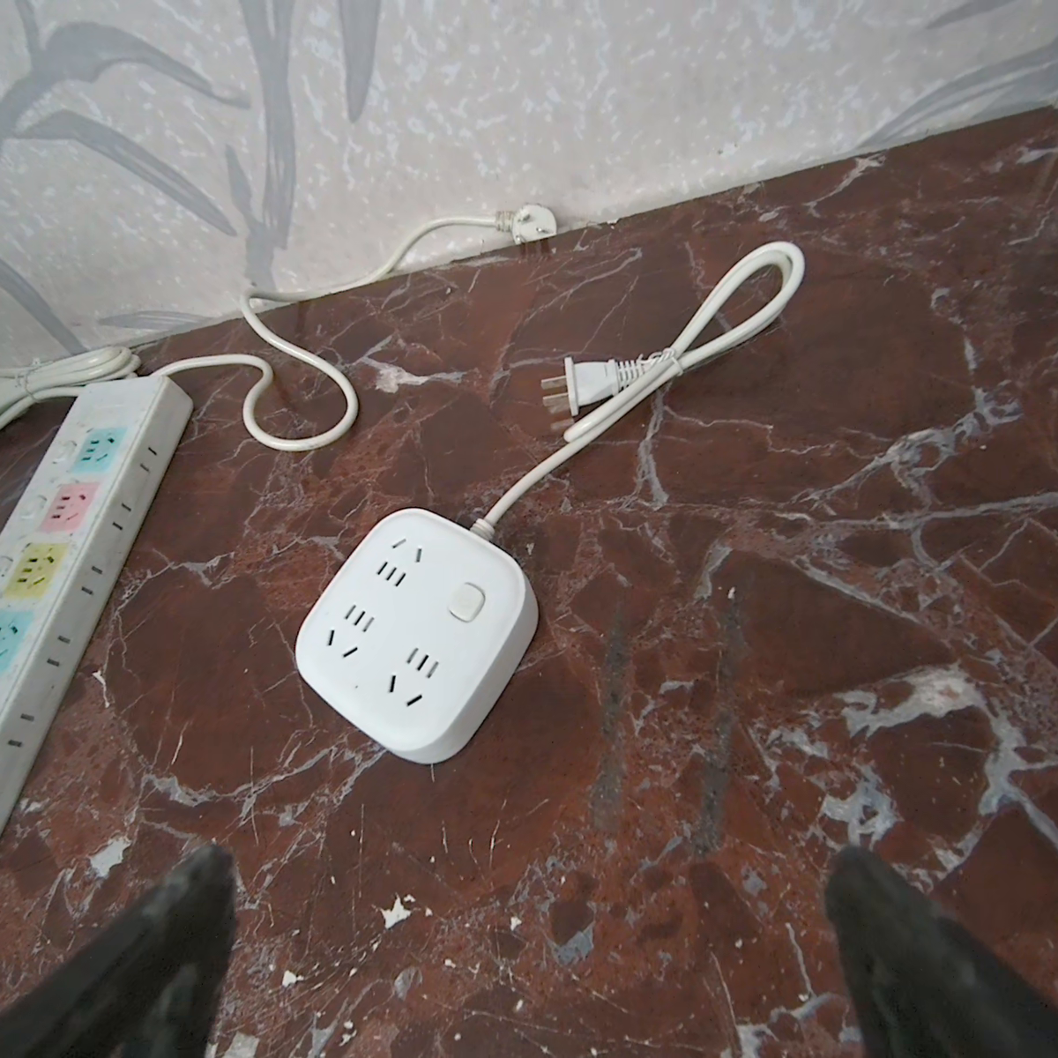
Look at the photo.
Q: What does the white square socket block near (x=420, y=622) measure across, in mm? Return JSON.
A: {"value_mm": 101}
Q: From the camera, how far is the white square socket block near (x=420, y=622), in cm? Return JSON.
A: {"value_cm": 27.7}
